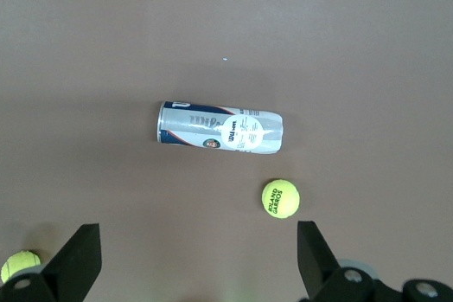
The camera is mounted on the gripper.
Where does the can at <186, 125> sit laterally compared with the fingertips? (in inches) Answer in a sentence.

With respect to the gripper tips, the lateral displacement of the can at <186, 125> is 1.7 in to the left.

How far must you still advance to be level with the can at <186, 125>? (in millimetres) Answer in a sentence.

Ignoring sideways offset, the can at <186, 125> is ahead of the fingertips along the tool axis by 394 mm.

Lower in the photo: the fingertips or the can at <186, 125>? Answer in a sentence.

The fingertips are lower in the photo.

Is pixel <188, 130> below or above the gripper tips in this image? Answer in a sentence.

Pixel <188, 130> appears above the gripper tips in the image.

